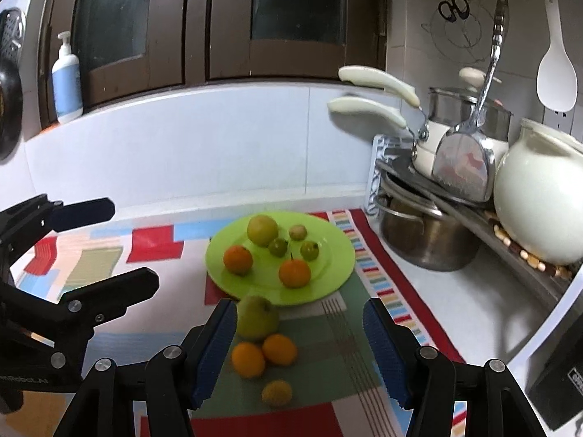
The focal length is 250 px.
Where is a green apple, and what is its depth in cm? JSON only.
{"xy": [257, 317], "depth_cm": 24.0}
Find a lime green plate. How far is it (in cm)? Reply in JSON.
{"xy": [337, 272], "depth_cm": 34.0}
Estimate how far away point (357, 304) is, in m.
0.311
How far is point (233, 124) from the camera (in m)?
0.380
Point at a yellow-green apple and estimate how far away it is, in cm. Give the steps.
Location: (262, 230)
Edges: (250, 218), (272, 240)
Size in the image = sqrt((272 - 250)**2 + (240 - 218)**2) = 31 px
Actual size ~ 4.8 cm
Depth = focal length * actual size / size in the image = 250 * 4.8 / 31 = 38.7 cm
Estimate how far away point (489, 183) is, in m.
0.236
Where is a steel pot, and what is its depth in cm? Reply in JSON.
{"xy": [424, 239], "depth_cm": 34.6}
